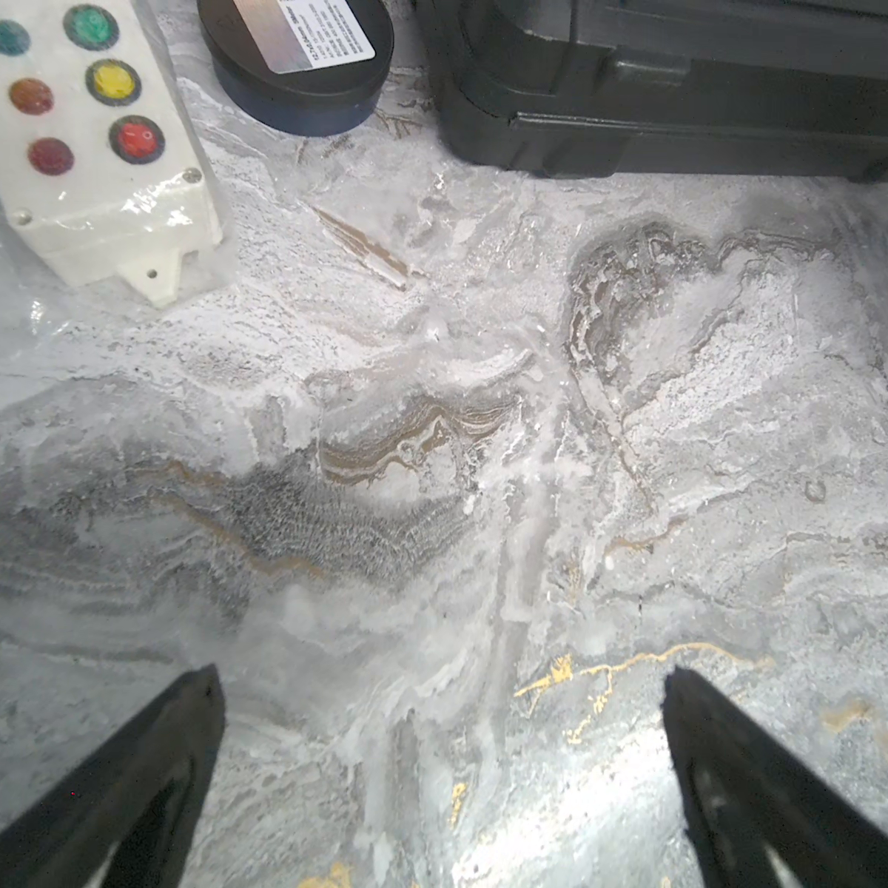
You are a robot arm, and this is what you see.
For the fingers to line up with the black plastic case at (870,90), the hand should shift 20.6 cm to the right.
To point right at the black plastic case, the image-frame shift for the gripper is up.
Moving straight along its axis, the tool tip reaches the level of the black plastic case after 21.7 cm.
